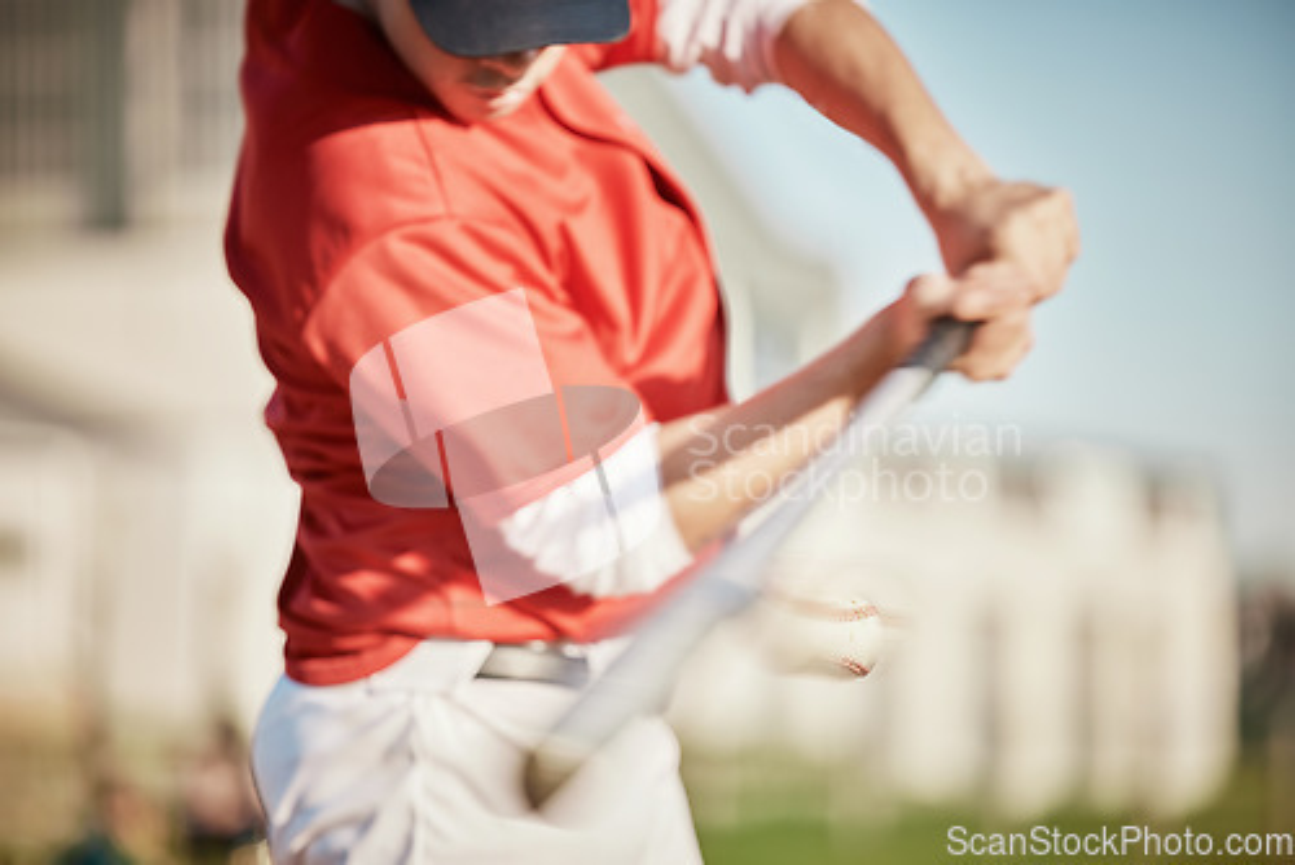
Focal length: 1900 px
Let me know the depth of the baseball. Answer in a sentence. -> It's 5.6 ft away.
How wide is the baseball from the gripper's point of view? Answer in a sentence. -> I'd put it at 0.2 ft.
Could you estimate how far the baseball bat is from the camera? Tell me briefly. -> Close to 5.2 ft.
